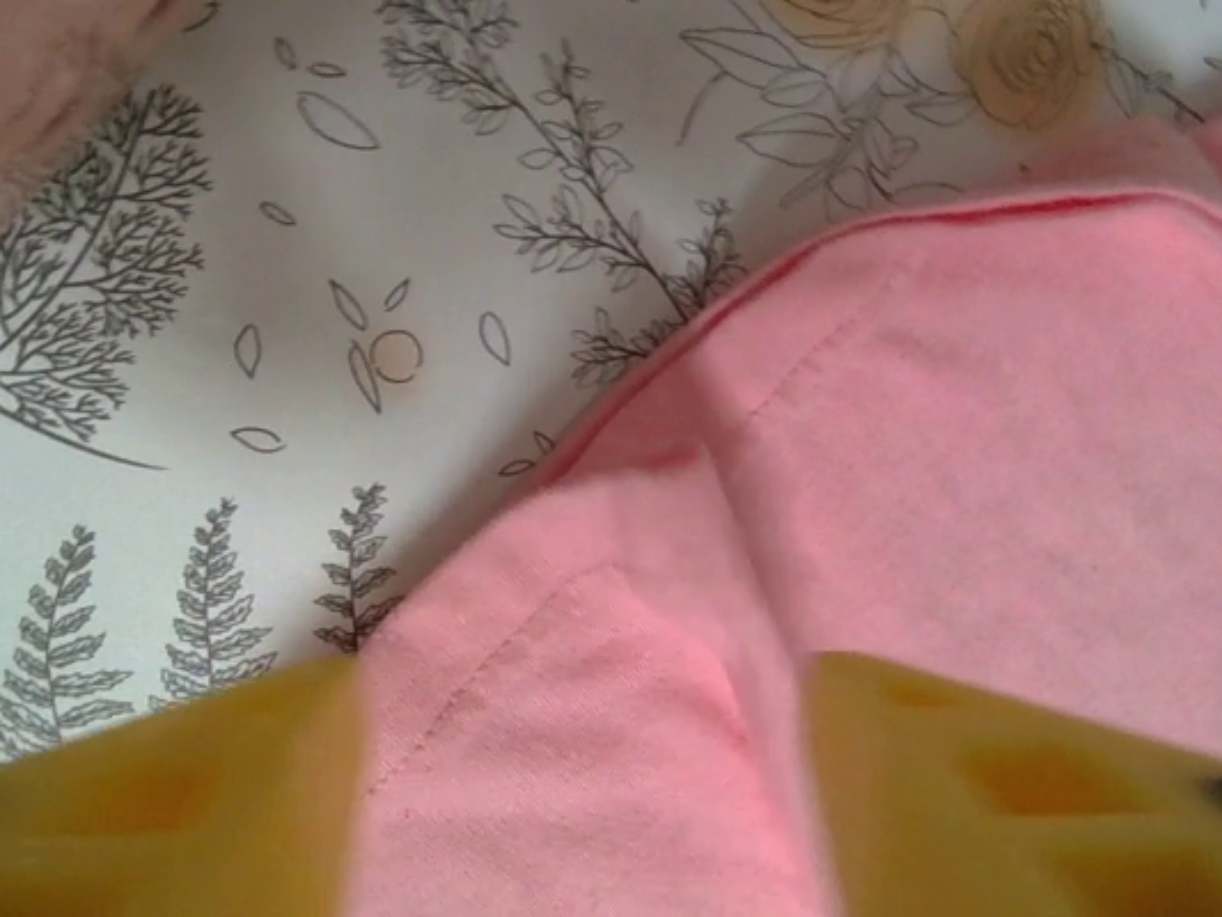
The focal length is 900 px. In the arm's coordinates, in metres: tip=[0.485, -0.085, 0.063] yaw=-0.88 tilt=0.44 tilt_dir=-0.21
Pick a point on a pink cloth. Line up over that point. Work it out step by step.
Pink cloth: pixel (982, 441)
Going straight down, the gripper lands at: (482, 549)
Offset right in the image ≈ 0.092 m
Offset up in the image ≈ 0.007 m
Image right, in the arm's axes = (cos(yaw), sin(yaw)) = (cos(-0.88), sin(-0.88)) = (0.637, -0.771)
Image up, in the arm's axes = (-sin(yaw), cos(yaw)) = (0.771, 0.637)
Move = offset right × image right + offset up × image up = 0.092 × (0.637, -0.771) + 0.007 × (0.771, 0.637) = (0.064, -0.066) m
Target = tip + move = (0.485, -0.085) + (0.064, -0.066) = (0.549, -0.151) m
Distance to move = √(0.064² + (-0.066)²) = 0.092 m
Lined up before moving (within 0.02 m)? 0.092 ≥ 0.02, so no
